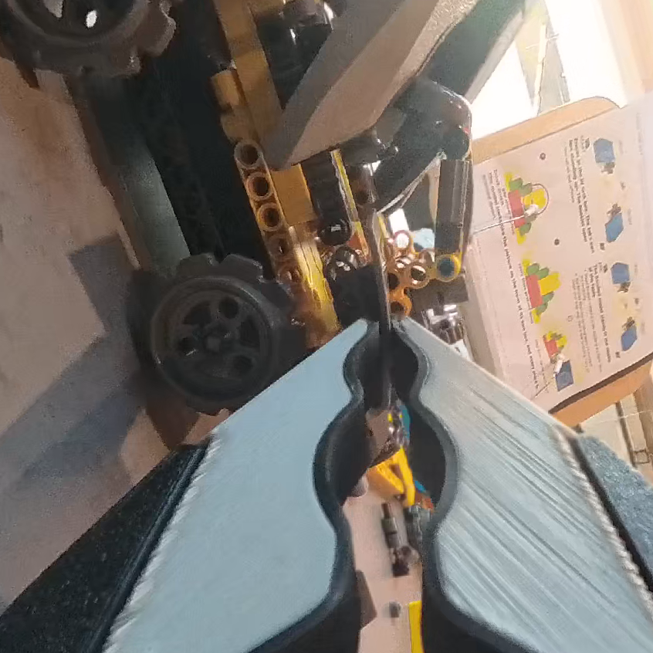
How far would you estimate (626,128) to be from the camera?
62.8cm

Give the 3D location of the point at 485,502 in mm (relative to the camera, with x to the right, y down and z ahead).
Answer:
(22, 25, 81)

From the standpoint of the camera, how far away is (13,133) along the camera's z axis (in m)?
0.140

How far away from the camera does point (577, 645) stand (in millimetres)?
61

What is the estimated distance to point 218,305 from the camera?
14.7 cm

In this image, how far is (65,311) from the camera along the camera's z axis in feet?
0.449

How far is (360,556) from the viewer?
10.76 inches

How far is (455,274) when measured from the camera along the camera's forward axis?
0.173 metres

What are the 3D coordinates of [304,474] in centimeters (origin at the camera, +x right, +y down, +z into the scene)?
(-0.3, 2.2, 8.9)

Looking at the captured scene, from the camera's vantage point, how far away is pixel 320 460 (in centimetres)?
9.1

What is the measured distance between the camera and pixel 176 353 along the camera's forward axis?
14.9 cm
